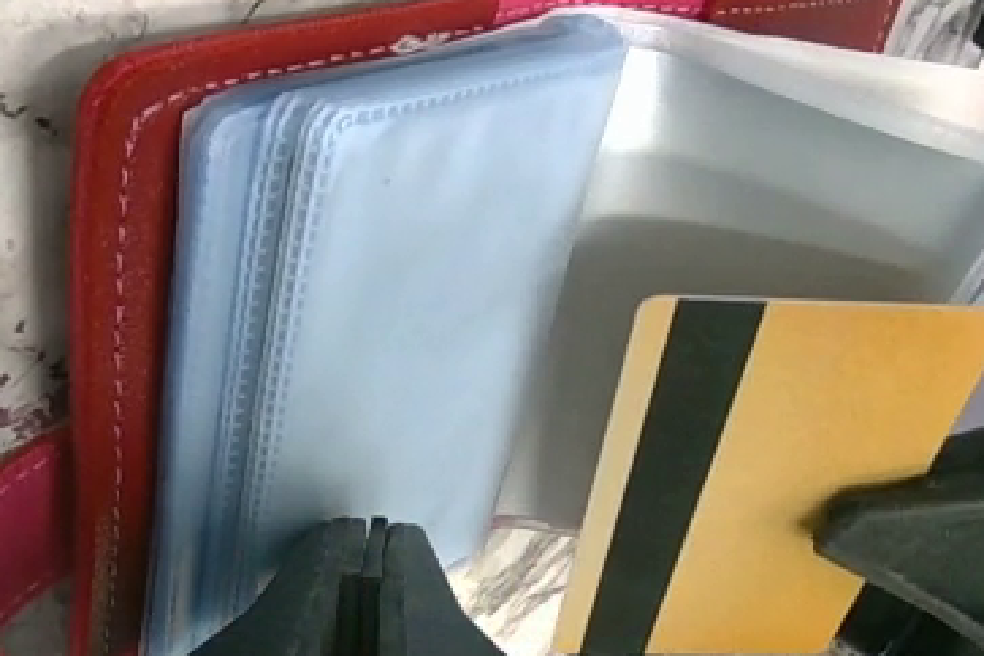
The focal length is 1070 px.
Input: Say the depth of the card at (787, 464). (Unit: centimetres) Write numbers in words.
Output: Seventeen centimetres.
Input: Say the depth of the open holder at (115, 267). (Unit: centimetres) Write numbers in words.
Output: Ten centimetres.
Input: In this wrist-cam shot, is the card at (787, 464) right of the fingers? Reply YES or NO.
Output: YES.
